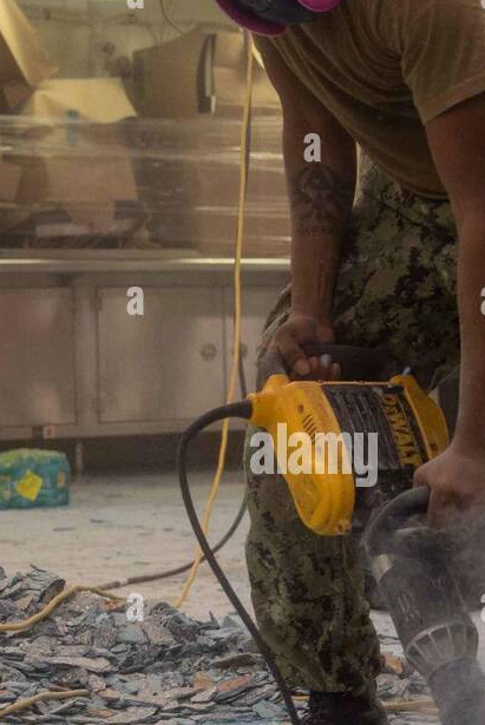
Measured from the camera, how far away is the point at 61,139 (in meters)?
7.90

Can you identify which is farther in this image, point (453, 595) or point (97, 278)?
point (97, 278)

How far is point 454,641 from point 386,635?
1.97 meters

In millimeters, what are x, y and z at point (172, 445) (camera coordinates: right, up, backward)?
(-390, -464, -9279)

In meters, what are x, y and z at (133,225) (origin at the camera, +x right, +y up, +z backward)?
(-0.53, 0.66, -8.15)

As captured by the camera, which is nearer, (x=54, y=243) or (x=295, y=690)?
(x=295, y=690)

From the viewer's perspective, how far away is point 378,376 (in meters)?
2.37

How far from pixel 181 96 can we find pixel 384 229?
235 inches

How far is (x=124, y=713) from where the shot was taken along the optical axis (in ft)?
10.1

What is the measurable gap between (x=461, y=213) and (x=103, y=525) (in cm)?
426

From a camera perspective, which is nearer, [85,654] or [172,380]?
[85,654]

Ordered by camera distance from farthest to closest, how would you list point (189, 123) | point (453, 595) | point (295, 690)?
point (189, 123) → point (295, 690) → point (453, 595)

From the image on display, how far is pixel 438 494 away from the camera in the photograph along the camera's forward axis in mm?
1952

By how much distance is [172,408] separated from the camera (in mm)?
8034

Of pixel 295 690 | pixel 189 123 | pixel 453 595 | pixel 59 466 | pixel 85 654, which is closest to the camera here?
pixel 453 595

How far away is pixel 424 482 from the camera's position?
1.98m

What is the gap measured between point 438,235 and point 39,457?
473cm

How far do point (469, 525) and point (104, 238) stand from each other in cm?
636

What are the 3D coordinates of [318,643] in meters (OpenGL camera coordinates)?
(0.11, -0.42, -2.43)

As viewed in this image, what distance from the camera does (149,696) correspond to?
3.16 metres

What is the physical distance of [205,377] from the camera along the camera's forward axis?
8103 mm

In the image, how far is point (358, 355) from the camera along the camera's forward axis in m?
2.34

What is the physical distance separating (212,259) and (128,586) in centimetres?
369
